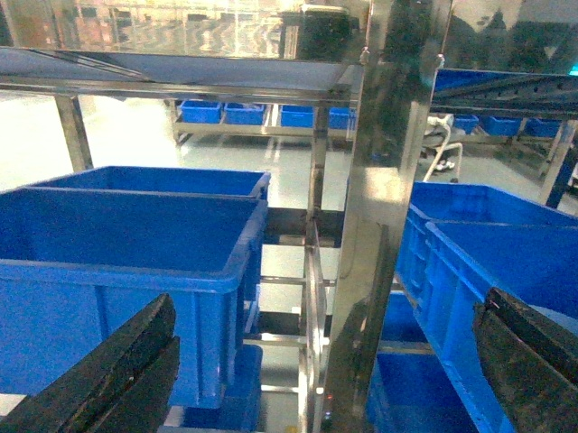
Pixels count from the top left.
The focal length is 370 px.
> Relative to my gripper, is the stainless-steel rack at (406, 40) on the left or the right?
right
> Determine the axial distance between the fingertips and the stainless-steel rack at (406, 40). In cm, please. No need to be exact. Number only.
11
> In the end effector frame, what up/down move lines me up with the stainless-steel rack at (406, 40)? In cm, please. No need to be exact. Number only. Use signs: + is up.
6
